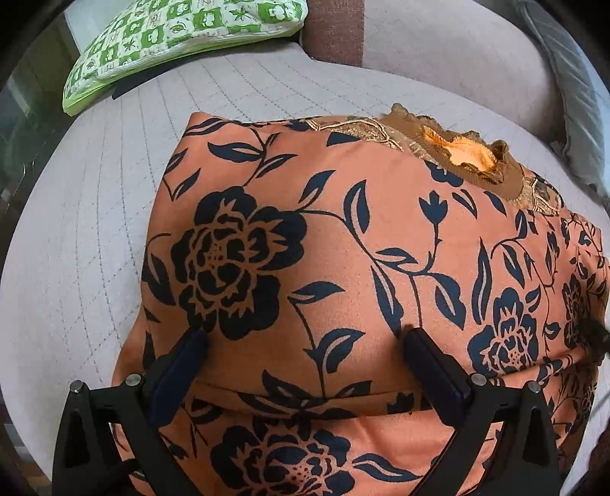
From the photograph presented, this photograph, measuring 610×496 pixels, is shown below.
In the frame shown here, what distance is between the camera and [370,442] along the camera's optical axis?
0.09 m

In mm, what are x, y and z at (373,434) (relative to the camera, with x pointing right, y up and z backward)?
(34, -87, -90)

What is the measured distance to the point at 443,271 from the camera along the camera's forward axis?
111 millimetres

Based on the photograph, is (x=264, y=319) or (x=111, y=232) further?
(x=111, y=232)

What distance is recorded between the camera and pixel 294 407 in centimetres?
8.9

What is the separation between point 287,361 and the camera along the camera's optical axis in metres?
0.10

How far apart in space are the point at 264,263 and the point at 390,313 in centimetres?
6.4

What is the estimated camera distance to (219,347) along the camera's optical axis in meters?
0.10

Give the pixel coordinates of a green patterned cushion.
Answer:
(171, 41)

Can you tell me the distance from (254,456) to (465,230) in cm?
16.9

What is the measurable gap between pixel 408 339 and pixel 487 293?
0.07 m

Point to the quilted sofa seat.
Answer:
(76,248)

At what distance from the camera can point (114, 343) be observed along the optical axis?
11.1cm

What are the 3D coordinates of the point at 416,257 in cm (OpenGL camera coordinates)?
(5.8, 0.2, -11.2)

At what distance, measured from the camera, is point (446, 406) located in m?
0.06

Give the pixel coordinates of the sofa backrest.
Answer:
(438, 50)

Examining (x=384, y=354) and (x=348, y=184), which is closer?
(x=384, y=354)

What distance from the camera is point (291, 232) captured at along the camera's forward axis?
11.2 cm

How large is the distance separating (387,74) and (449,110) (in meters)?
0.11

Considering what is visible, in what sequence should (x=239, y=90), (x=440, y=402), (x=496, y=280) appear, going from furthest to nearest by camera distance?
1. (x=239, y=90)
2. (x=496, y=280)
3. (x=440, y=402)
